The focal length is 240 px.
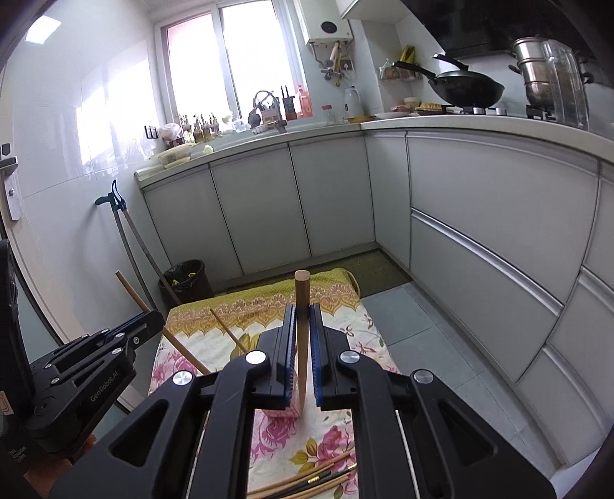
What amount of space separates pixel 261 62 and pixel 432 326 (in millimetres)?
2033

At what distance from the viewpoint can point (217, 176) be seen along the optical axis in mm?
1071

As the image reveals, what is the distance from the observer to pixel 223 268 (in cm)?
129.2

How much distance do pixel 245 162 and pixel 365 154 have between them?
625 mm

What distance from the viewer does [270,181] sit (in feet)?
3.724

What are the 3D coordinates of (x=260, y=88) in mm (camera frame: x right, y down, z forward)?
(-318, -1250, 1459)

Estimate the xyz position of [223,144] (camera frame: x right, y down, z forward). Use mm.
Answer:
(-566, -777, 1491)

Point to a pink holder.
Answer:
[286,412]

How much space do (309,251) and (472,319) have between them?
0.931 metres

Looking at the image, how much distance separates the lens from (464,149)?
1.676 ft

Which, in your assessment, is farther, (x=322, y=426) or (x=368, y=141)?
(x=368, y=141)

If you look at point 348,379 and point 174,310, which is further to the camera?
point 174,310

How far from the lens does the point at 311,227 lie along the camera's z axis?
1290 millimetres

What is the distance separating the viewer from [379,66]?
1.116m

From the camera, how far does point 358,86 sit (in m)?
1.386

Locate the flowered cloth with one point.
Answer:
(338,326)

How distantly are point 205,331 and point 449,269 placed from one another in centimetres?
84.4

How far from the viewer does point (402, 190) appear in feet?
3.074

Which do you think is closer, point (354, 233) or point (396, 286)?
point (396, 286)
